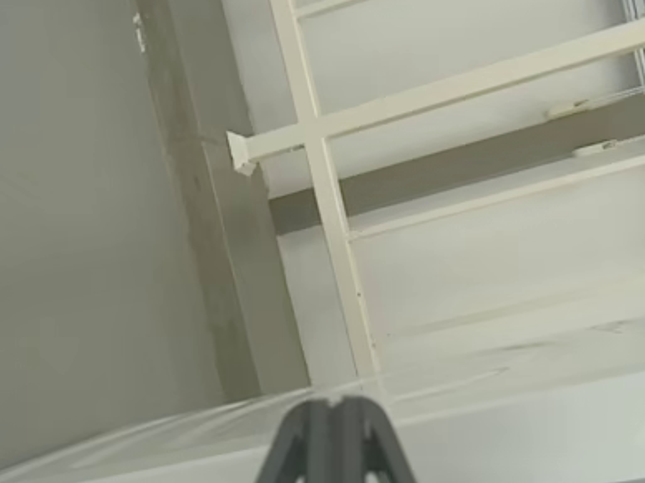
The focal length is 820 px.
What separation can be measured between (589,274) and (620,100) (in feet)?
0.825

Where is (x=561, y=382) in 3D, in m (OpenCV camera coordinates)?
(0.138, 0.083, 0.462)

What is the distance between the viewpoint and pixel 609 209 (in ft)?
3.766

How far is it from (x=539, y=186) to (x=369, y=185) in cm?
25.3

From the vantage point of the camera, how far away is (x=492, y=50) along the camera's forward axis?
3.811ft

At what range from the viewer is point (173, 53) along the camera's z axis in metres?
1.209

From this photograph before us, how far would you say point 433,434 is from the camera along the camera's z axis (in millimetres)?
471

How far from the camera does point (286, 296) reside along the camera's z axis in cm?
127.4

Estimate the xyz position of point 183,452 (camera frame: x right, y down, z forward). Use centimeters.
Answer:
(-10.0, 15.3, 57.8)

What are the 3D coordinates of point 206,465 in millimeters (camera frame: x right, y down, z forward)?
(-75, 146, 521)

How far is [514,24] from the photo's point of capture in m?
1.151

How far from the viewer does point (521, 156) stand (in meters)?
1.176

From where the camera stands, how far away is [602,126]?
1140 millimetres

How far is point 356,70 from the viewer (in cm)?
121.8
